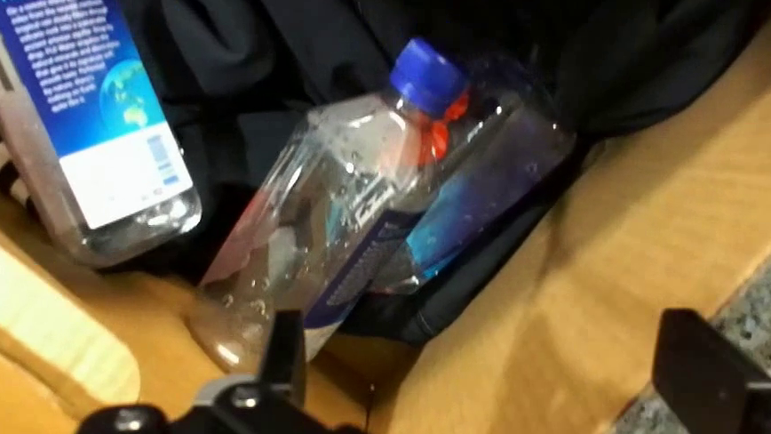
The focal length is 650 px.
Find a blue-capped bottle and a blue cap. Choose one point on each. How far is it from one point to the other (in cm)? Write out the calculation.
Blue-capped bottle: pixel (350, 186), depth ≈ 29.7 cm
Blue cap: pixel (429, 82), depth ≈ 28.7 cm
Offset across the image ≈ 5.7 cm
Depth offset = 29.7 - 28.7 = 1.0 cm
Distance = √(offset across the image² + depth offset²) = √(5.7² + 1.0²) = 5.8 cm
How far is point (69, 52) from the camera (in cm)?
27.8
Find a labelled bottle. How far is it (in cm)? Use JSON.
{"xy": [27, 4], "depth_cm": 26.6}
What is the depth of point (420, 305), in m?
0.40
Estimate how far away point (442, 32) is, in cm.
31.8
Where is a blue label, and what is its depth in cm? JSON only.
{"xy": [390, 230], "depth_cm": 31.0}
